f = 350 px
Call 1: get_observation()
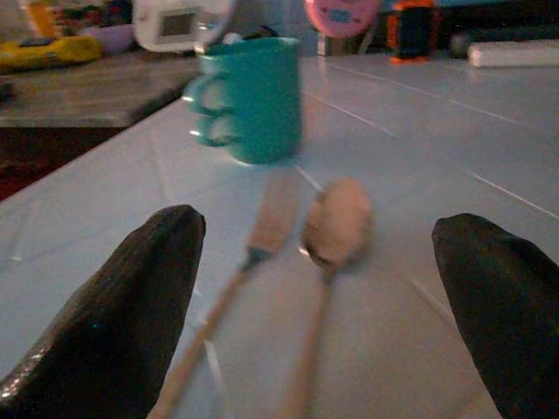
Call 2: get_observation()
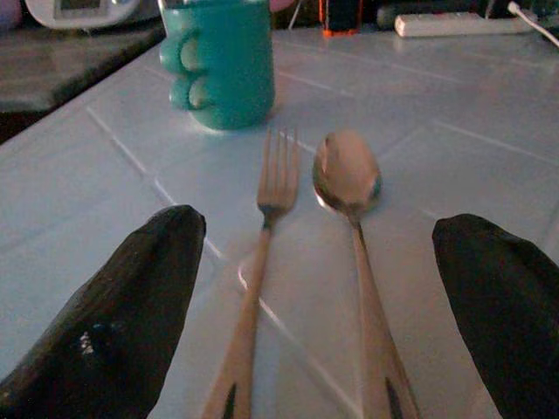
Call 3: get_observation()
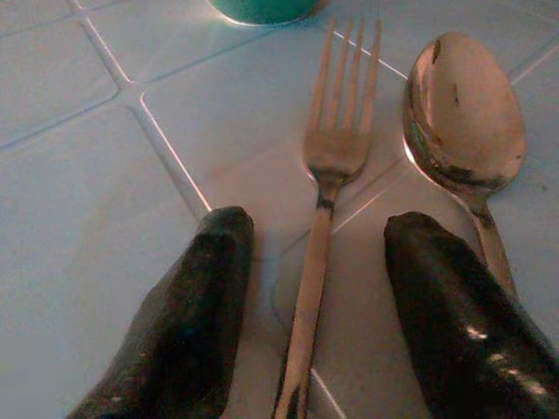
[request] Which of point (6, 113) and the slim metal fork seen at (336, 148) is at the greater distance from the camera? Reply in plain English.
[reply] Probably point (6, 113).
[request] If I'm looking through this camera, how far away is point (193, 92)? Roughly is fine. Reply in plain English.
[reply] Around 15 cm.
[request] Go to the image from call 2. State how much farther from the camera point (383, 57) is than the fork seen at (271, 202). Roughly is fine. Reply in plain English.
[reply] Something like 24 cm.
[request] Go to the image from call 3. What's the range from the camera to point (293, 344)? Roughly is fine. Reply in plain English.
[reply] Point (293, 344) sits about 8 cm away.
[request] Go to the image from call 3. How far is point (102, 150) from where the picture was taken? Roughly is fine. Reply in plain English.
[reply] Roughly 13 cm from the viewpoint.
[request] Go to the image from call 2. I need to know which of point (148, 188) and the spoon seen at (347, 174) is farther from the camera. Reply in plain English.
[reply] Point (148, 188), by depth.
